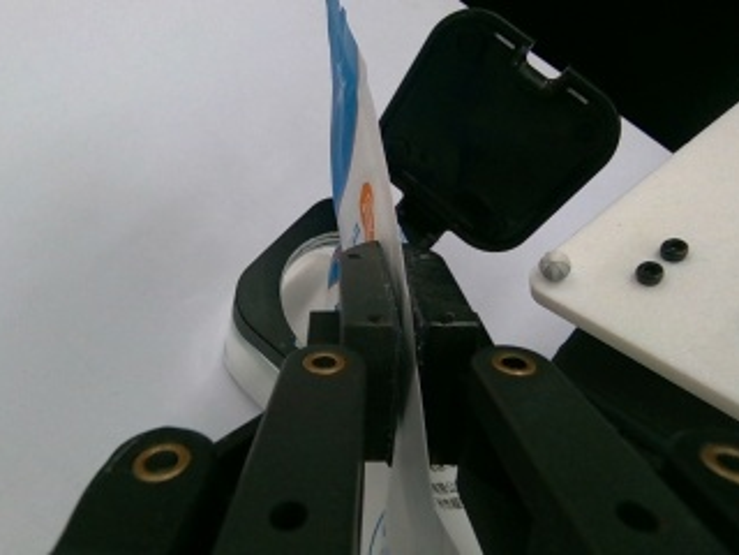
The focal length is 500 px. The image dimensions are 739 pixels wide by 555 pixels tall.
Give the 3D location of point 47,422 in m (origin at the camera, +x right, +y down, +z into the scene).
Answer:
(-0.140, 0.063, 0.208)

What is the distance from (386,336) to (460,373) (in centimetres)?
1.4

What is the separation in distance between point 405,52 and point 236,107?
0.15 metres

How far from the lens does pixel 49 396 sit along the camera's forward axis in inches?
8.39

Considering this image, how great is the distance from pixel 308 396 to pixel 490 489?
0.03m

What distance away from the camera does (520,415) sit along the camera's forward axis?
64 mm

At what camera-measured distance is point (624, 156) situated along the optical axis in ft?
1.37

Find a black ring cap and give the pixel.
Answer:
(266,292)

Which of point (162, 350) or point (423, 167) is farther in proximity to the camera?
point (162, 350)

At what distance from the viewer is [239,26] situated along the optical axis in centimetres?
34.9

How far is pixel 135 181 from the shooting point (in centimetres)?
27.1

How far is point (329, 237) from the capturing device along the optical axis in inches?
8.00

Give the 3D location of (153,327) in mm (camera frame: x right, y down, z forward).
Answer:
(-107, 25, 241)

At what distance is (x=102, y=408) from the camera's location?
21.8 cm

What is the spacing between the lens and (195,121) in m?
0.30

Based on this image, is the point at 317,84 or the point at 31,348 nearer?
the point at 31,348

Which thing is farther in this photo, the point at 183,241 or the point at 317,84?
the point at 317,84

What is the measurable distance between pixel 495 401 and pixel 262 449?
3.1 centimetres
